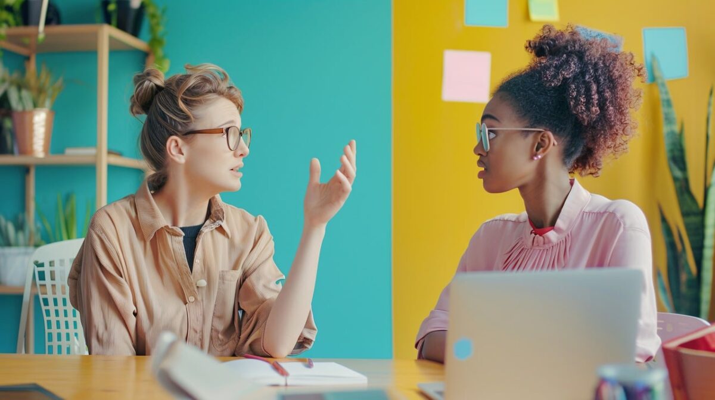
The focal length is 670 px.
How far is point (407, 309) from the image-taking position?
9.96 ft

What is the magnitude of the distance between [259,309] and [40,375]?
1.87ft

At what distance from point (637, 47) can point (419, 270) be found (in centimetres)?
139

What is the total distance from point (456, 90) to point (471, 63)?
0.14 meters

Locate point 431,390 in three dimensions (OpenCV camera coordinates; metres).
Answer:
(0.13, 0.34, 1.18)

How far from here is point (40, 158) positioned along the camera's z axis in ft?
9.84

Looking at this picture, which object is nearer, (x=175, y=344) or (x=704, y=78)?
(x=175, y=344)

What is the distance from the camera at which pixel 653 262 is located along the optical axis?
2953 millimetres

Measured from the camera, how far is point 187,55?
3.18 meters

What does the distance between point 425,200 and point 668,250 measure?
1.05 metres

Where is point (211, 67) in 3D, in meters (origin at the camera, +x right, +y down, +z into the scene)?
(-0.43, -0.39, 1.94)

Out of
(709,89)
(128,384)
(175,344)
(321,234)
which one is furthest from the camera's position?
(709,89)

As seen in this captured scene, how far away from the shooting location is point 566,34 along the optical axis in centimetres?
180

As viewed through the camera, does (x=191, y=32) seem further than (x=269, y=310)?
Yes

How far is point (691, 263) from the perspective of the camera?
9.16 feet

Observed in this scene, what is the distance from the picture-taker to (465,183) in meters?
3.04

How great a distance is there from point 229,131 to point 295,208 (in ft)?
4.14

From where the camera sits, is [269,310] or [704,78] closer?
[269,310]

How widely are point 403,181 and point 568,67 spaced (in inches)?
56.3

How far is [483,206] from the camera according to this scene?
3025 millimetres

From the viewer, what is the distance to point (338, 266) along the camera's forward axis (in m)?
3.06

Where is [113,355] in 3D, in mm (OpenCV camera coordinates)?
(-570, 364, 1557)

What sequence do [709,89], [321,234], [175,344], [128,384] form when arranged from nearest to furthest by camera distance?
[175,344]
[128,384]
[321,234]
[709,89]
